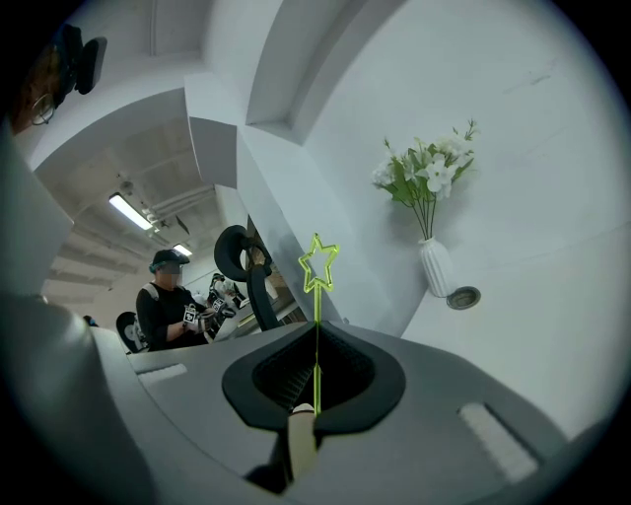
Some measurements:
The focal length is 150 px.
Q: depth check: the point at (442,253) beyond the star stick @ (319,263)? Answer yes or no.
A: No
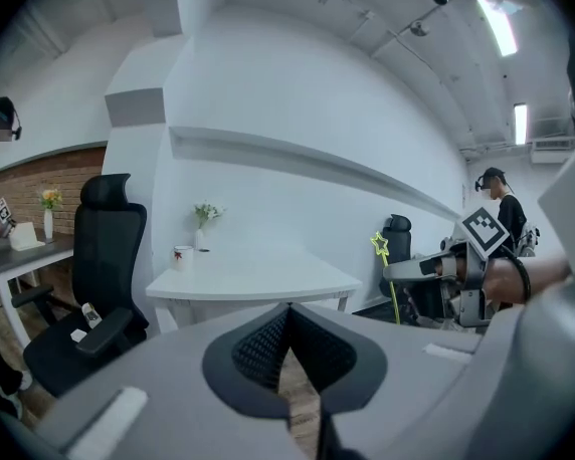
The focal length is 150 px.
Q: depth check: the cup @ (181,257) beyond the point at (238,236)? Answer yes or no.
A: No
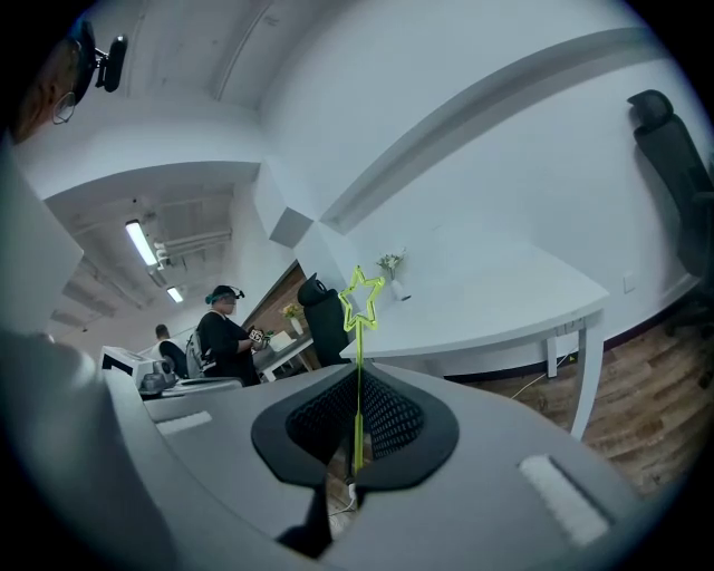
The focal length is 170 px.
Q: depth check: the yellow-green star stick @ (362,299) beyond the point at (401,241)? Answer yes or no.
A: Yes
